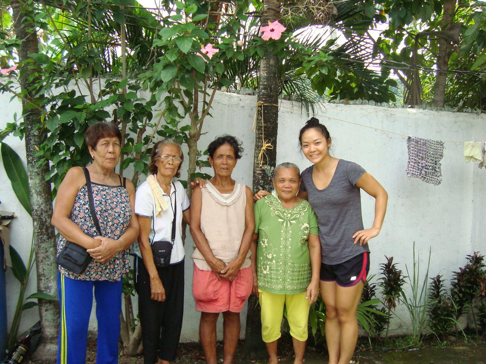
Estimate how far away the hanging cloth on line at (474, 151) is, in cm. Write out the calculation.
Endpoints: (474, 141), (474, 161)
Actual span: about 19.1 cm
Span in the image = 161 - 141 = 20 px
Focal length: about 390 px
Distance = focal length * actual span / span in the image = 390 * 19.1 / 20 = 372.5 cm
